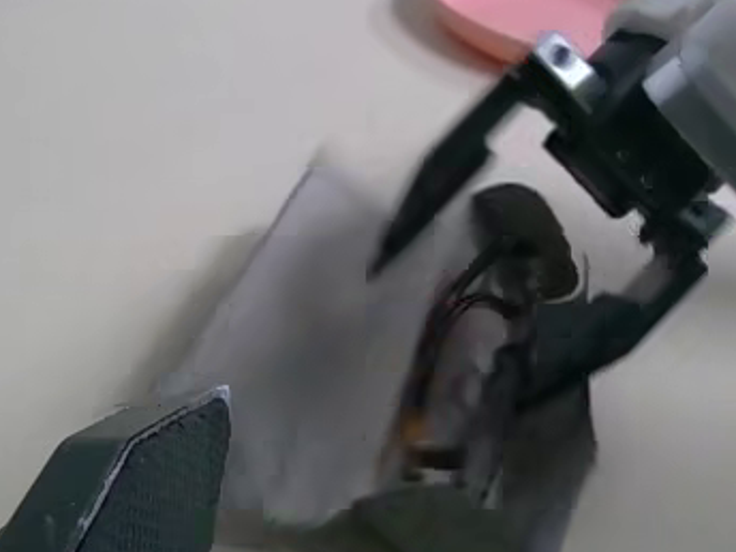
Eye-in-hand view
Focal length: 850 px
Query: How far does the spot at (491,212) lie from the point of view of this shot?
[1] 6 inches
[2] 3 inches
[3] 12 inches
[4] 1 inch
Result: [3]
Query: What distance separates the spot at (488,461) from the camera?
[1] 52 inches
[2] 16 inches
[3] 29 inches
[4] 9 inches
Result: [4]
Query: How far away from the viewer does the spot at (292,230) sit?
[1] 11 inches
[2] 7 inches
Result: [1]
Query: Distance, the spot at (488,461) to the spot at (377,234)?
[1] 4 inches
[2] 2 inches
Result: [1]
Query: What depth would a depth sensor at the camera report for the spot at (65,390)?
[1] 10 inches
[2] 15 inches
Result: [1]
Query: Of the spot at (377,234) and the spot at (692,257), which one is farther from the camera?
[1] the spot at (692,257)
[2] the spot at (377,234)
Result: [2]
Query: What depth does the camera see the spot at (347,311) at?
[1] 7 inches
[2] 5 inches
[3] 11 inches
Result: [3]
